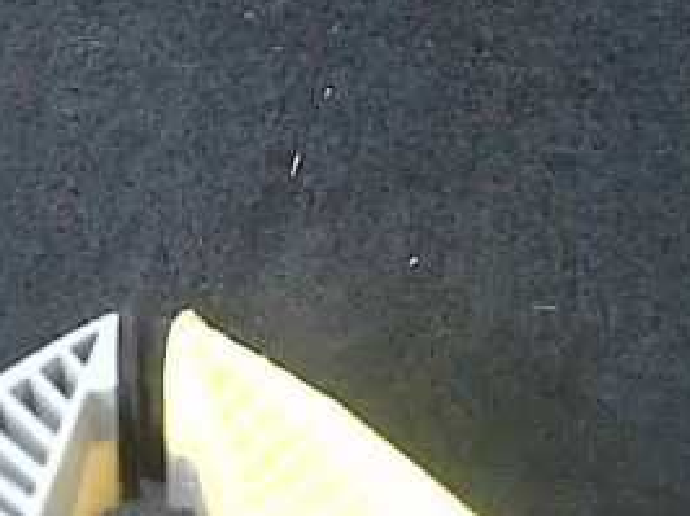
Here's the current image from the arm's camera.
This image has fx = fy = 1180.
Input: What's the distance from my viewpoint to the spot at <395, 175>?
1) 19 cm
2) 30 cm
Output: 1
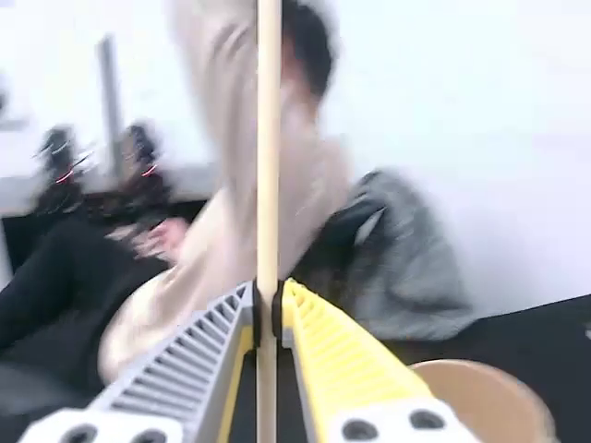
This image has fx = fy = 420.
Input: What's the distance from my viewpoint to the spot at <177, 395>?
1) 8 cm
2) 4 cm
Output: 1
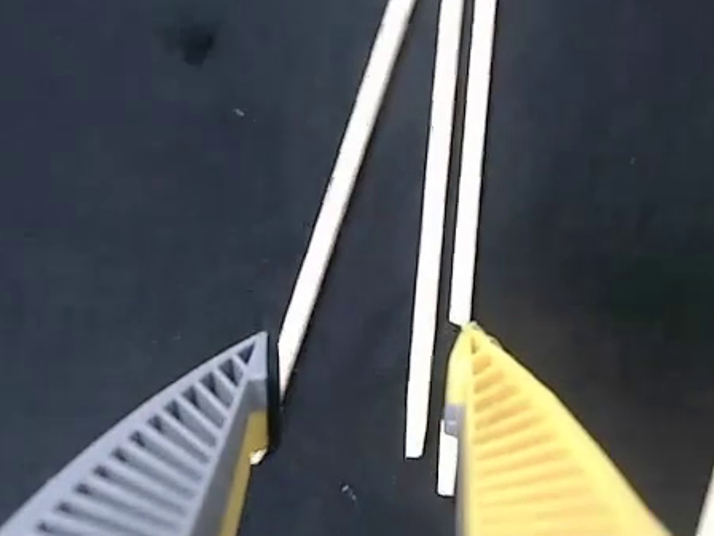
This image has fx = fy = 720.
Input: What's the distance from my viewpoint to the spot at <507, 251>?
1) 12 cm
2) 59 cm
3) 35 cm
4) 21 cm
Output: 4
